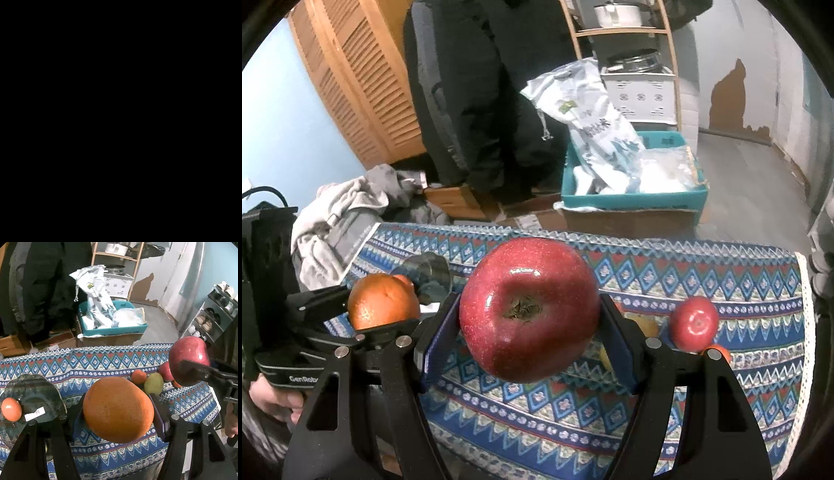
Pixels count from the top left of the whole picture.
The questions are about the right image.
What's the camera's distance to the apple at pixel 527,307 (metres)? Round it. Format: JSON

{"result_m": 0.08}

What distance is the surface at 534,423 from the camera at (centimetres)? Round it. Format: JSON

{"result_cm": 22}

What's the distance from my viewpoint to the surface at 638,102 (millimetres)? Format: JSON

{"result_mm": 530}

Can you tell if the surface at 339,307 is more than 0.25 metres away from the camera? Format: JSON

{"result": false}

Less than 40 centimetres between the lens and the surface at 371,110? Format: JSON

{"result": false}

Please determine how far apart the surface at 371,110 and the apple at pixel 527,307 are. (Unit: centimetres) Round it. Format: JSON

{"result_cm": 109}

